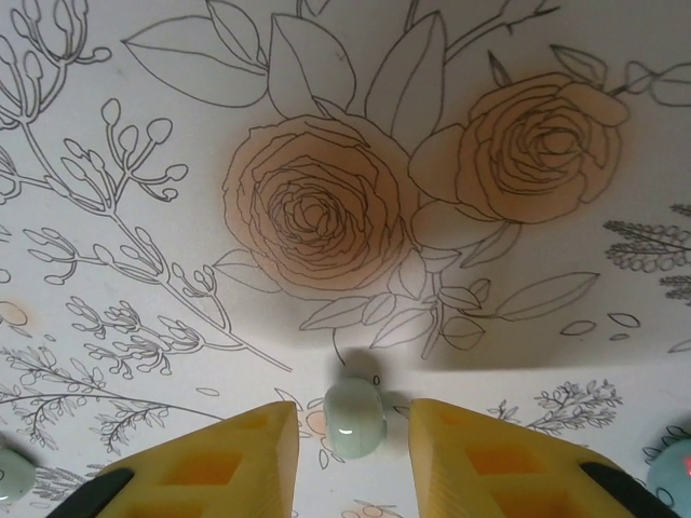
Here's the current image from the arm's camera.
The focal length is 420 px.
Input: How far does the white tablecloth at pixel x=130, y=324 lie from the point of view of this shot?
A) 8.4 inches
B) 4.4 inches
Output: B)
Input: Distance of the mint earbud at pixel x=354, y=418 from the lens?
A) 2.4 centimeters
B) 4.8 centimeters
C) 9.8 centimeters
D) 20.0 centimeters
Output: C)
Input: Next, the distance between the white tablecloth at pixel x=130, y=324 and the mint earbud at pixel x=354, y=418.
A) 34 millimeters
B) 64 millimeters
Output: B)
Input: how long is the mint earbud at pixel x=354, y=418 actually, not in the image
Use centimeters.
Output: 2.0 centimeters.
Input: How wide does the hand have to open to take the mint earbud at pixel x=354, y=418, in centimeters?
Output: 1.4 centimeters.
